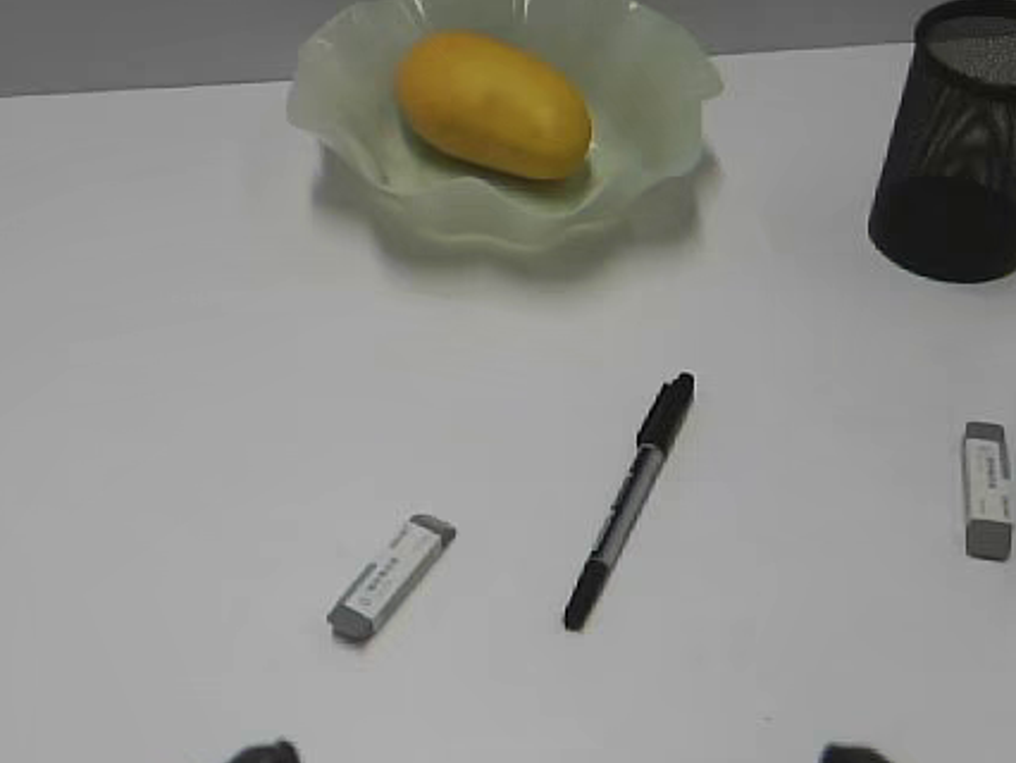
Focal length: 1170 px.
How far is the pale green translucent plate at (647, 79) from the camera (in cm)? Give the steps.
Actual size ≈ 19.7 cm
Edges: (289, 116), (699, 116)
Size in the image = 699 - 289 = 410 px
Depth = focal length × actual size / size in the image = 1170 × 19.7 / 410 = 56.2 cm
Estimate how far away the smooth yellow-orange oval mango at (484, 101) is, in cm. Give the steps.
Actual size ≈ 10.3 cm
Edges: (400, 73), (590, 136)
Size in the image = √((590 - 400)² + (136 - 73)²) = 200 px
Depth = focal length × actual size / size in the image = 1170 × 10.3 / 200 = 60.3 cm
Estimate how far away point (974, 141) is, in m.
0.51
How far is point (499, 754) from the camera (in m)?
0.39
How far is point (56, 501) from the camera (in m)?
0.46
